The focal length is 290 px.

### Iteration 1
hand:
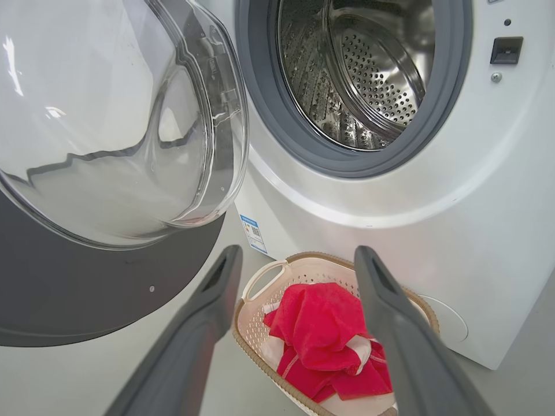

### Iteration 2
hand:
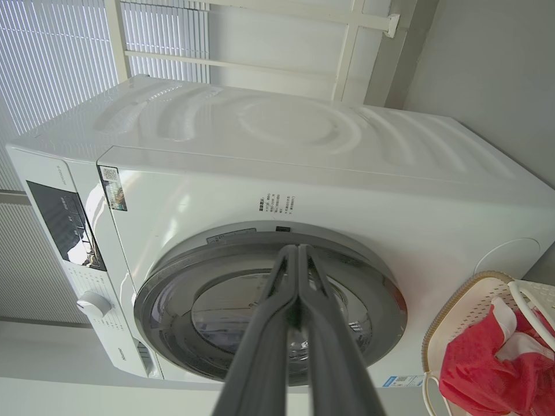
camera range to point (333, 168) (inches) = 16.7
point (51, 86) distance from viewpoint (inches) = 47.2
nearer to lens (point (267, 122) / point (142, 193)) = point (142, 193)
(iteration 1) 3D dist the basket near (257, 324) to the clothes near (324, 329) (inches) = 6.3
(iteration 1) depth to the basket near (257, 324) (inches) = 20.0
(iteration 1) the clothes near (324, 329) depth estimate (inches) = 15.3
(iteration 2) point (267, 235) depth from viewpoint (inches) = 15.6
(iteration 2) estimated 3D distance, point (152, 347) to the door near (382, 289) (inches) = 16.3
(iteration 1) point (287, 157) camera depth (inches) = 20.1
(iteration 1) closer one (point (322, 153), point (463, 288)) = point (463, 288)
